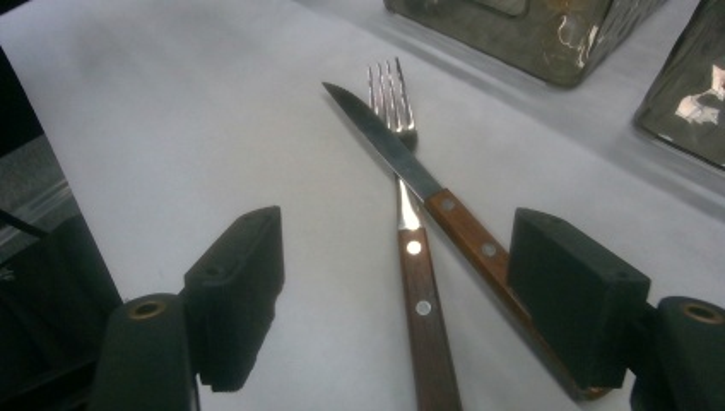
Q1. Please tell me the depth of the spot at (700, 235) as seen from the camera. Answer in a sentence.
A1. Measured from the camera, the spot at (700, 235) is 15.3cm away.

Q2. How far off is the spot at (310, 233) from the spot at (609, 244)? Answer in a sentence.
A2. The distance of the spot at (609, 244) from the spot at (310, 233) is about 13.5cm.

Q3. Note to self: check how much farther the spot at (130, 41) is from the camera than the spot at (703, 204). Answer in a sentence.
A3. From the viewpoint, the spot at (130, 41) is farther than the spot at (703, 204) by approximately 15.5cm.

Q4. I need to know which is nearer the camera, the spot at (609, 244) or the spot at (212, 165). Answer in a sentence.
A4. The spot at (609, 244) and the spot at (212, 165) differ in depth, and the closer of them is the spot at (609, 244).

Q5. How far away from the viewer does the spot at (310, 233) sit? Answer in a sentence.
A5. The spot at (310, 233) lies at roughly 18.7cm from the camera.

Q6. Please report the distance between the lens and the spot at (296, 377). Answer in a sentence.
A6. Along the camera's viewing axis, the spot at (296, 377) is 15.3cm out.

